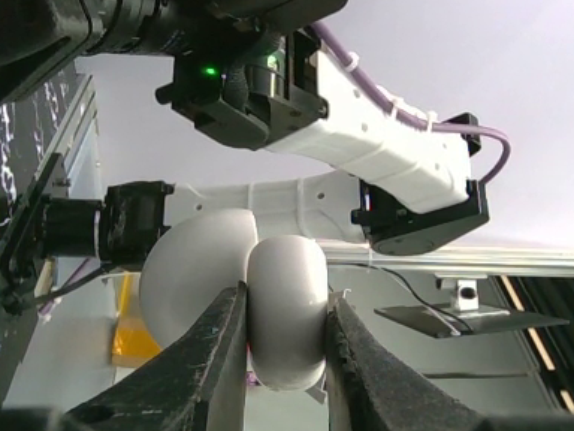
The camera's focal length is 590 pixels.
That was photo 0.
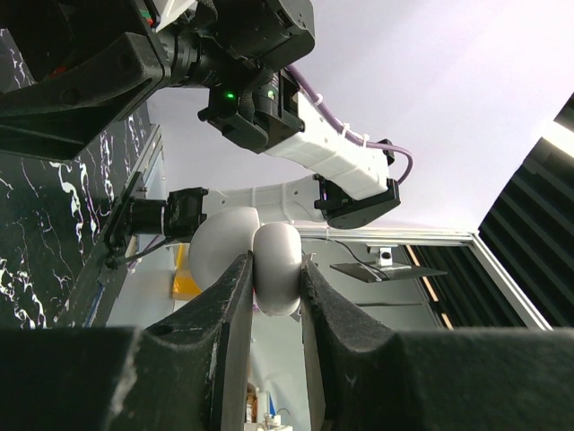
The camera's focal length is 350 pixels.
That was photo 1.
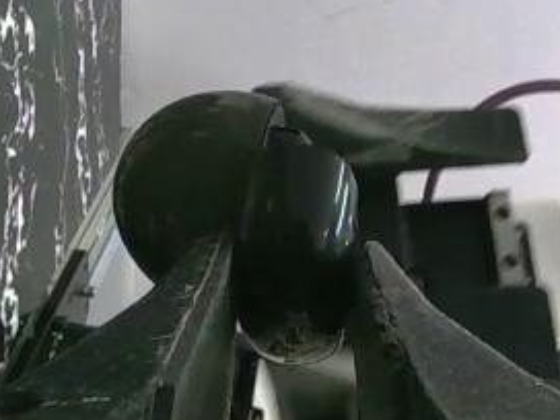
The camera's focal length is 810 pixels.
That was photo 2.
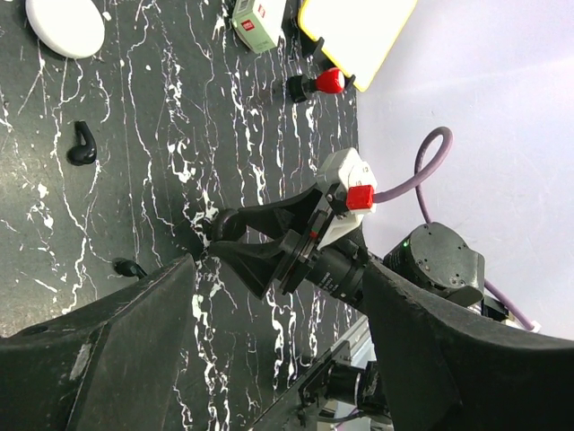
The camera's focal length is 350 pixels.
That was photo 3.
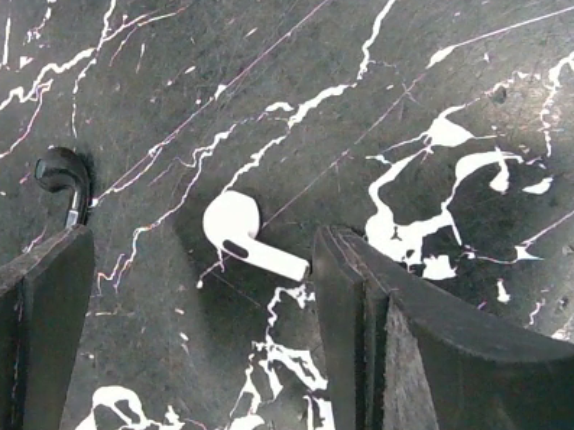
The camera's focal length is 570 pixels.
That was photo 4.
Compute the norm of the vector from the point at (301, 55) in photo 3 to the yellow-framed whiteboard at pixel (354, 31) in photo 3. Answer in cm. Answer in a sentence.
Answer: It comes to 12.5 centimeters.
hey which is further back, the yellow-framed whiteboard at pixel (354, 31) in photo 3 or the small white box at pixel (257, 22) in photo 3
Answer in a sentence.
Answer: The yellow-framed whiteboard lies farther out.
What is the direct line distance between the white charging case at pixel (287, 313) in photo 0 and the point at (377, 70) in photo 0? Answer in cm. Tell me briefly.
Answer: Approximately 73.5 centimeters.
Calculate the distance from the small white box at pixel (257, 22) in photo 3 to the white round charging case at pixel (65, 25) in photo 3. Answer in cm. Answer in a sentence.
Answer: I'd say 22.2 centimeters.
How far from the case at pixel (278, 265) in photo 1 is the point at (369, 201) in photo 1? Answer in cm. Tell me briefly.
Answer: About 35.0 centimeters apart.
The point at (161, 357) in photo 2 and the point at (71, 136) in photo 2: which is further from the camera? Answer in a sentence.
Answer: My answer is the point at (71, 136) in photo 2.
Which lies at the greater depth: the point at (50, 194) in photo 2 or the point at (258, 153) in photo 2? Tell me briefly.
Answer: The point at (50, 194) in photo 2.
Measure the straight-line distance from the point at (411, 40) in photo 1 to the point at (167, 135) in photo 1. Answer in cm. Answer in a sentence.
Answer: My estimate is 56.8 centimeters.
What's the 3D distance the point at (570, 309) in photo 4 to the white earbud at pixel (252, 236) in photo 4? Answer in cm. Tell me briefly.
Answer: Just about 7.9 centimeters.
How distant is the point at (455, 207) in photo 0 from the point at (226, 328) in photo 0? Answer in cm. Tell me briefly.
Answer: About 38.5 centimeters apart.
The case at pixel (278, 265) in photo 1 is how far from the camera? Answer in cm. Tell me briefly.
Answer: 13.8 centimeters or so.
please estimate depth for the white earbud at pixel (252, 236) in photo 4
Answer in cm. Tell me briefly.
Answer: Roughly 15.9 centimeters.
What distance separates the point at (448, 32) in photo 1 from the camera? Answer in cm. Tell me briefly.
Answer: Somewhere near 70.1 centimeters.
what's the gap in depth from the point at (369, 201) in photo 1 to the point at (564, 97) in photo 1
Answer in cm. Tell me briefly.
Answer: 33.9 centimeters, approximately.
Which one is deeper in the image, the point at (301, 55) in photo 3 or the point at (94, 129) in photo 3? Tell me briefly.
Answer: The point at (301, 55) in photo 3, I'd say.
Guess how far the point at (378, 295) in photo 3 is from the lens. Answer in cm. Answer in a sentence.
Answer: The point at (378, 295) in photo 3 sits about 12.4 centimeters away.
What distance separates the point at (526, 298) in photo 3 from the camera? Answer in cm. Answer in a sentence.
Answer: It's about 68.6 centimeters away.
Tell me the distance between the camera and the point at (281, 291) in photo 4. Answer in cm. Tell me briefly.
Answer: Estimated at 16.4 centimeters.
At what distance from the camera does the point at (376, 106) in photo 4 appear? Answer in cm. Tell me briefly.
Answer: Close to 15.1 centimeters.
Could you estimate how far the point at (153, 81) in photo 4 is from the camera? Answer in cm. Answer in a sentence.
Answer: The point at (153, 81) in photo 4 sits about 17.6 centimeters away.
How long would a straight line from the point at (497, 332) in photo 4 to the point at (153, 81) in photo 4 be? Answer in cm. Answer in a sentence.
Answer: I'd say 13.4 centimeters.
